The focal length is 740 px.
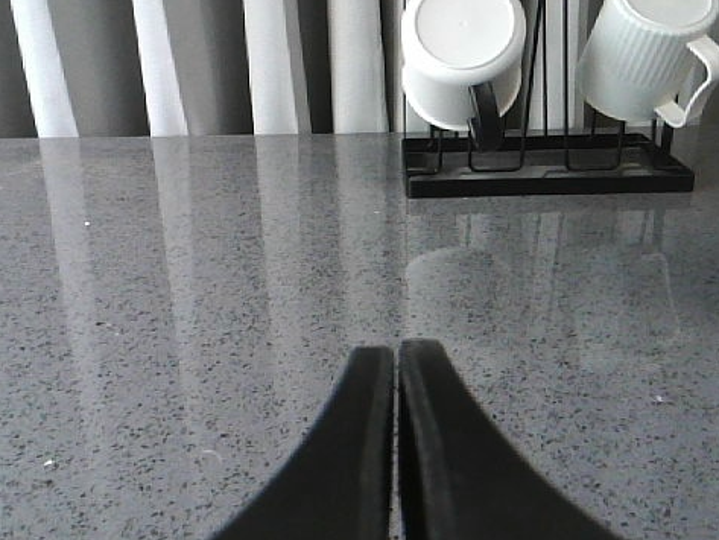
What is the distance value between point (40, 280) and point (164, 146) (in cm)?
30.1

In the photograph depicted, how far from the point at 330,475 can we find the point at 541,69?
68.0 centimetres

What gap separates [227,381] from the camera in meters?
0.361

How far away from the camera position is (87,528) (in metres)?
0.282

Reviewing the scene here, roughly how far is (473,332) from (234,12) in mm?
526

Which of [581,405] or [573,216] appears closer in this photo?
[581,405]

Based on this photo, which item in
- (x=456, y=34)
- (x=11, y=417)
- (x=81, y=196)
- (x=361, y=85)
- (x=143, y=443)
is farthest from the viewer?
(x=361, y=85)

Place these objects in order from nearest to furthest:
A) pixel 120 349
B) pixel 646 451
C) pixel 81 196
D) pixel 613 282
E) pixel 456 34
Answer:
pixel 646 451
pixel 120 349
pixel 613 282
pixel 456 34
pixel 81 196

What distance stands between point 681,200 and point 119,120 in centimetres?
57.9

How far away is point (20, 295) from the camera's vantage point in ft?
1.499

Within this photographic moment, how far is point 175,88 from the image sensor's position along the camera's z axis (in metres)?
0.766

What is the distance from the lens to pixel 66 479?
307mm

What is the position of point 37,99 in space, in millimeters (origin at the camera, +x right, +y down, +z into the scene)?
(-332, -177, 789)

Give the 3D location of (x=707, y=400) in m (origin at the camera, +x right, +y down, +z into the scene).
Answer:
(0.153, 0.057, 0.326)

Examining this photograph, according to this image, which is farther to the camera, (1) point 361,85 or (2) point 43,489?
(1) point 361,85

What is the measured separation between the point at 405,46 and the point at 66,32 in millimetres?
411

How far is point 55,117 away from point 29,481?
1.878 ft

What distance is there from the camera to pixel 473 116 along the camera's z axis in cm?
53.6

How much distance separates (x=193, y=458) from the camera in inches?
12.30

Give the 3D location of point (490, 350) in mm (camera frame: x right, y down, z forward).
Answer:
(65, 40, 373)

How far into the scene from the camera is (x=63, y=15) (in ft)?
2.453

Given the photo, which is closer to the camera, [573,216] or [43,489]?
[43,489]

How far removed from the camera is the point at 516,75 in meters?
0.530
